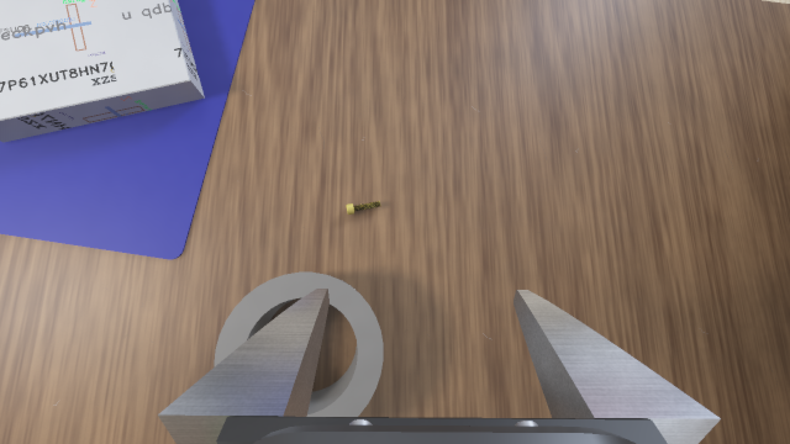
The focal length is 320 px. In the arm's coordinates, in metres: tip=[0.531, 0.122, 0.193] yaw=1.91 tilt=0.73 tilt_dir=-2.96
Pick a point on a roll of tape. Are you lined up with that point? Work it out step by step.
Roll of tape: pixel (341, 299)
Going straight down, the gripper lands at: (382, 288)
Gap right in the picture ≈ -0.034 m
Gap up in the picture ≈ -0.006 m
Picture right, in the arm's axes = (cos(yaw), sin(yaw)) = (cos(1.91), sin(1.91)) = (-0.333, 0.943)
Picture up, in the arm's axes = (-sin(yaw), cos(yaw)) = (-0.943, -0.333)
Move = gap right × picture right + gap up × picture up = -0.034 × (-0.333, 0.943) + (-0.006) × (-0.943, -0.333) = (0.017, -0.030) m
New position = tip + move = (0.531, 0.122) + (0.017, -0.030) = (0.548, 0.092) m
Distance to move = √(0.017² + (-0.030)²) = 0.034 m
Lined up (within 0.02 m)? 0.034 ≥ 0.02, so no
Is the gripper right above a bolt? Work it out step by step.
Bolt: pixel (362, 206)
Going straight down, the gripper lands at: (382, 288)
Gap right in the picture ≈ -0.019 m
Gap up in the picture ≈ 0.071 m
Picture right, in the arm's axes = (cos(yaw), sin(yaw)) = (cos(1.91), sin(1.91)) = (-0.333, 0.943)
Picture up, in the arm's axes = (-sin(yaw), cos(yaw)) = (-0.943, -0.333)
Move = gap right × picture right + gap up × picture up = -0.019 × (-0.333, 0.943) + 0.071 × (-0.943, -0.333) = (-0.061, -0.042) m
New position = tip + move = (0.531, 0.122) + (-0.061, -0.042) = (0.470, 0.080) m
Distance to move = √((-0.061)² + (-0.042)²) = 0.074 m
Lined up (within 0.02 m)? 0.074 ≥ 0.02, so no
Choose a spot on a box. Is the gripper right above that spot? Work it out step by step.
Box: pixel (90, 62)
Going straight down, the gripper lands at: (382, 288)
Gap right in the picture ≈ -0.237 m
Gap up in the picture ≈ 0.178 m
Picture right, in the arm's axes = (cos(yaw), sin(yaw)) = (cos(1.91), sin(1.91)) = (-0.333, 0.943)
Picture up, in the arm's axes = (-sin(yaw), cos(yaw)) = (-0.943, -0.333)
Move = gap right × picture right + gap up × picture up = -0.237 × (-0.333, 0.943) + 0.178 × (-0.943, -0.333) = (-0.089, -0.283) m
New position = tip + move = (0.531, 0.122) + (-0.089, -0.283) = (0.442, -0.161) m
Distance to move = √((-0.089)² + (-0.283)²) = 0.297 m
Lined up (within 0.02 m)? 0.297 ≥ 0.02, so no
